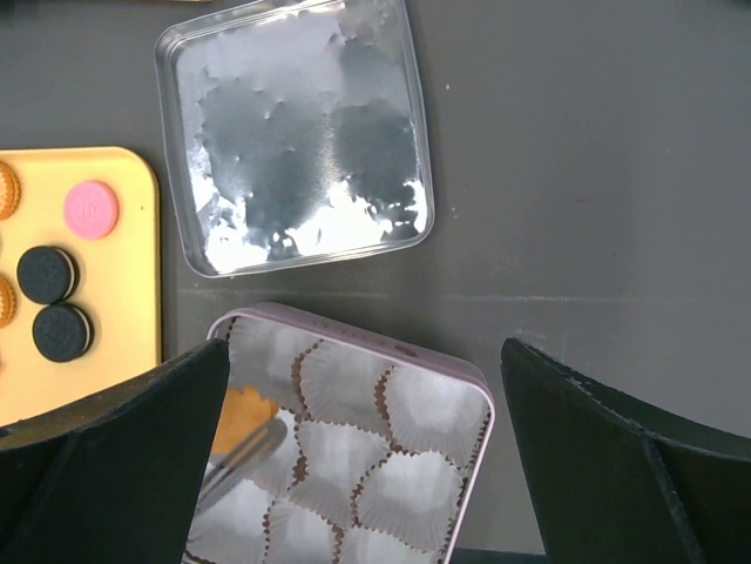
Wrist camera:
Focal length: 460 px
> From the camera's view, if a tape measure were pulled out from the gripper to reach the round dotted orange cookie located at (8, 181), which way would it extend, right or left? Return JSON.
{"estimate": "left"}
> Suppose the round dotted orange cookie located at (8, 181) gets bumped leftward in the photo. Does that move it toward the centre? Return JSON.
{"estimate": "no"}
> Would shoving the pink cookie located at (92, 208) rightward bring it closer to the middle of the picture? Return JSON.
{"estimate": "yes"}
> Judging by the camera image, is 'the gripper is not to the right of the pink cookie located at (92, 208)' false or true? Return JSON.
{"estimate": "false"}
